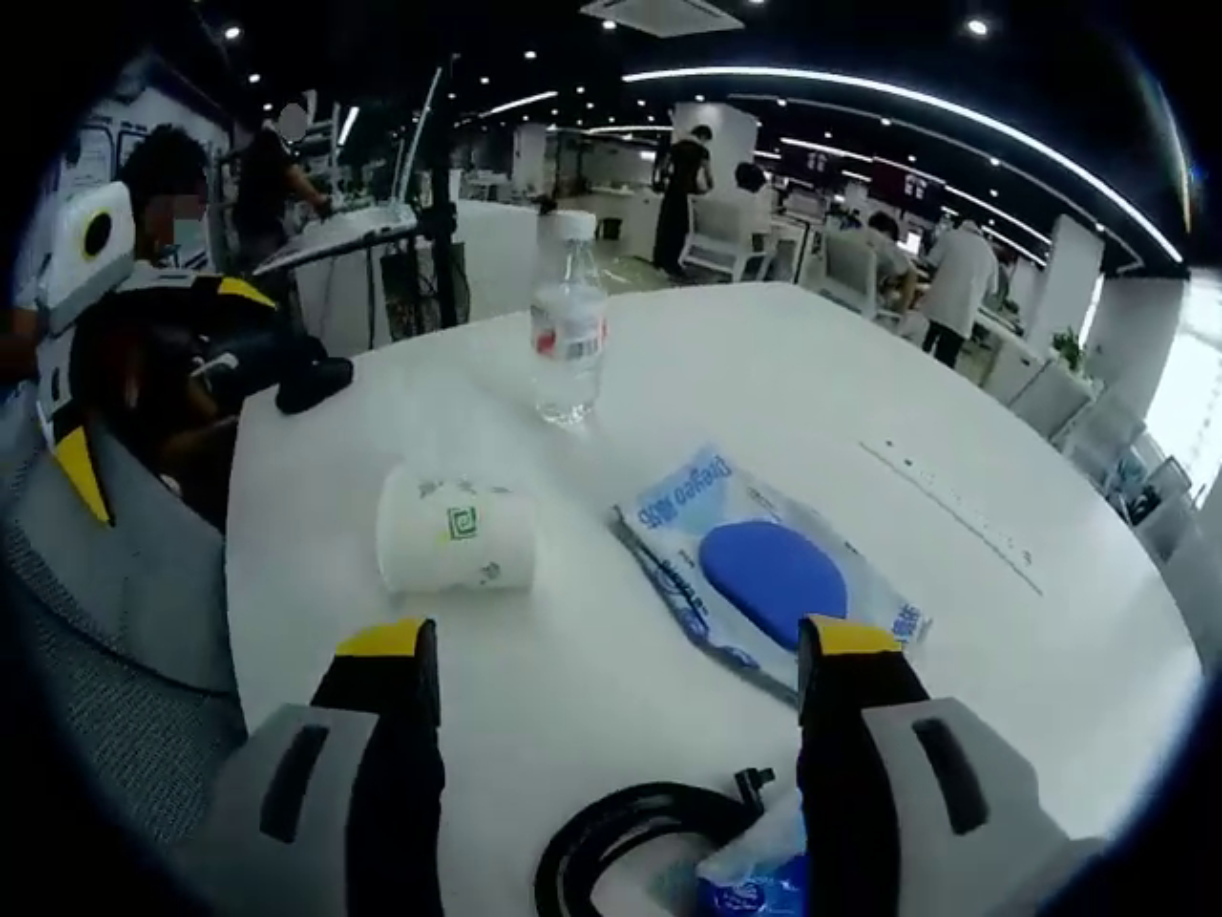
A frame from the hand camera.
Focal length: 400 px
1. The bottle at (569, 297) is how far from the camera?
Approx. 281 mm
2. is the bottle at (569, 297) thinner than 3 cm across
No
